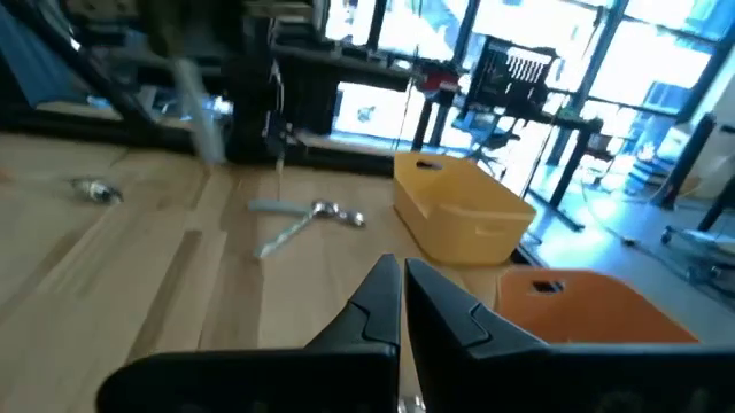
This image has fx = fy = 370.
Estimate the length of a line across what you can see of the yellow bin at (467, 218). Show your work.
True size ~ 21.3 cm
Opposite edges: (394, 168), (510, 254)
Size in the image = sqrt((510 - 394)**2 + (254 - 168)**2) = 144 px
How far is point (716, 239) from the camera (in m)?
2.75
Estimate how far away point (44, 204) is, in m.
0.40
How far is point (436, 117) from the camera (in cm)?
356.2
